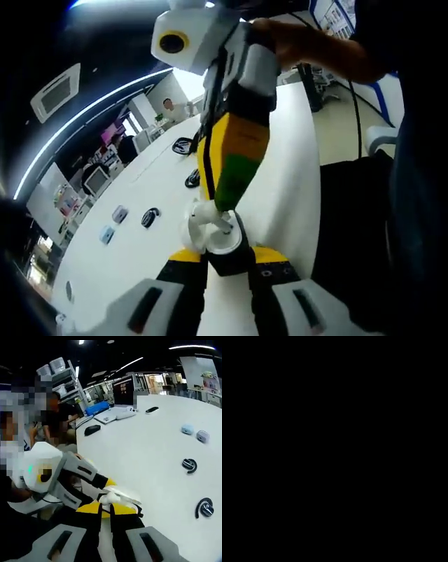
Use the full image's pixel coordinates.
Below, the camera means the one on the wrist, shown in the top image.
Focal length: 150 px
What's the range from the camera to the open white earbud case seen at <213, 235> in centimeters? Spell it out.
Nine centimetres

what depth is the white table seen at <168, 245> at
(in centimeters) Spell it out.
Seventeen centimetres

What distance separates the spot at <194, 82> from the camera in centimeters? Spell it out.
Four hundred thirty-nine centimetres

